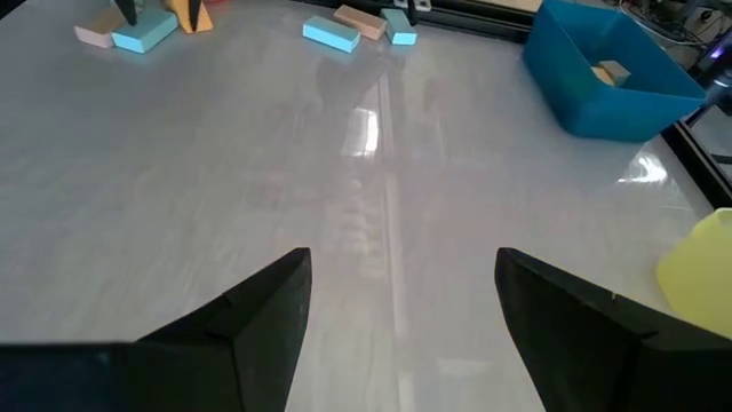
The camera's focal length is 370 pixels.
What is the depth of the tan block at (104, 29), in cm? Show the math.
Physical size ≈ 4.3 cm
Endpoints: (84, 42), (123, 18)
Apparent size = sqrt((123 - 84)^2 + (42 - 18)^2) = 46 px
Depth = focal length * physical size / apparent size = 370 * 4.3 / 46 = 34.6 cm
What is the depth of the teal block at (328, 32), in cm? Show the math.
Physical size ≈ 6.5 cm
Endpoints: (303, 24), (357, 43)
Apparent size = sqrt((357 - 303)^2 + (43 - 24)^2) = 57 px
Depth = focal length * physical size / apparent size = 370 * 6.5 / 57 = 42.2 cm
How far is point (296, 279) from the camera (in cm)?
8.9
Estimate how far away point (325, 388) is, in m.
0.210
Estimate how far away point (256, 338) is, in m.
0.067
